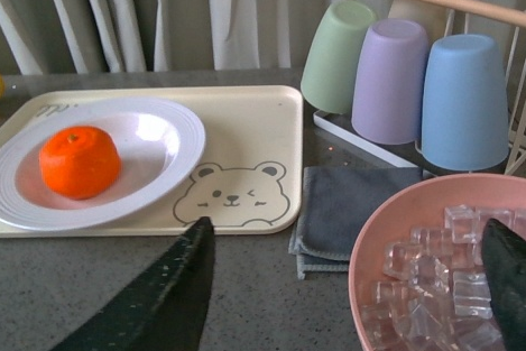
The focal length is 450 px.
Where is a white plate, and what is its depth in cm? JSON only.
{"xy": [158, 136], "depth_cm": 52.5}
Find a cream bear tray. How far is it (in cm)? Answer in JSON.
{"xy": [250, 164], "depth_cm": 49.3}
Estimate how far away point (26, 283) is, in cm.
36.6
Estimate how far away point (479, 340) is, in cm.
26.2
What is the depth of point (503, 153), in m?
0.391
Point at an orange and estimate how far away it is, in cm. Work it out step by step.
Position in the image: (81, 164)
Edges: (66, 129), (92, 196)
Span in the image = sqrt((92 - 66)**2 + (196 - 129)**2) = 72 px
Actual span ~ 7.1 cm
Distance = focal length * actual span / span in the image = 450 * 7.1 / 72 = 44.4 cm
